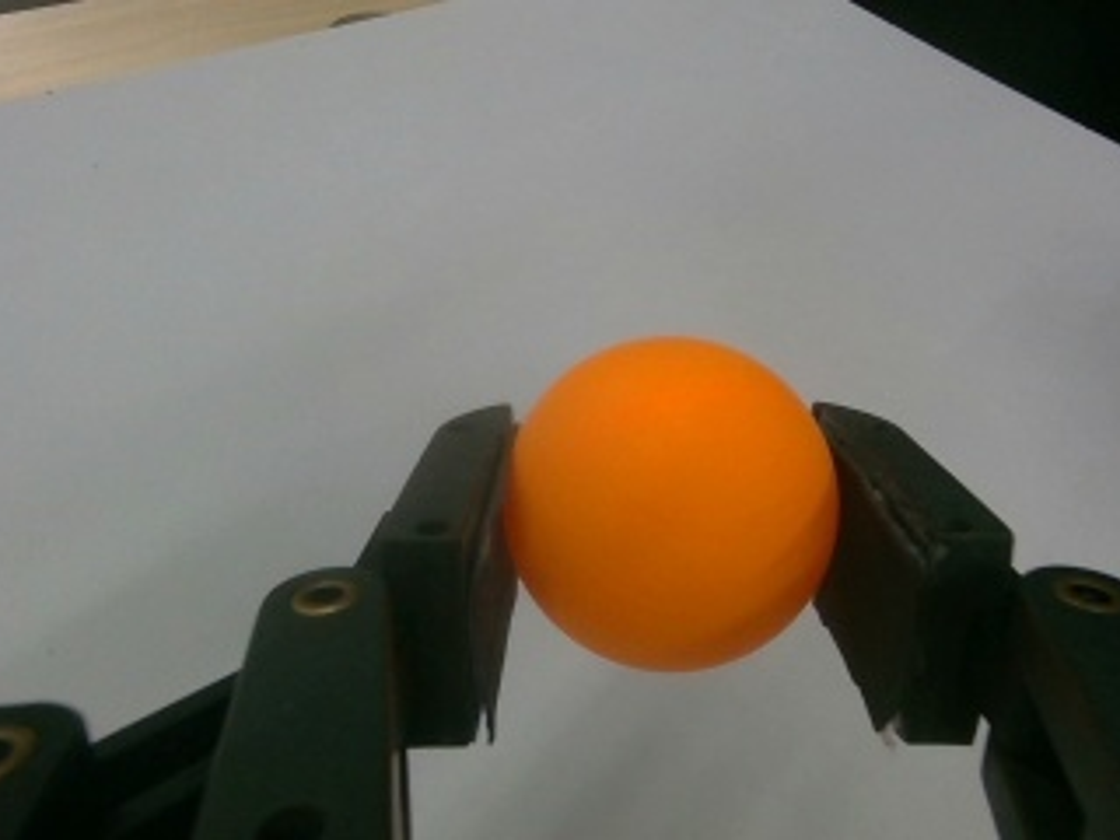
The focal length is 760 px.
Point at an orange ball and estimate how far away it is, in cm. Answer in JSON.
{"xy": [673, 498], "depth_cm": 6.8}
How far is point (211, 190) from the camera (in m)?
0.252
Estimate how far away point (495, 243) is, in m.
0.261
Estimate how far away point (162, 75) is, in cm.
28.5
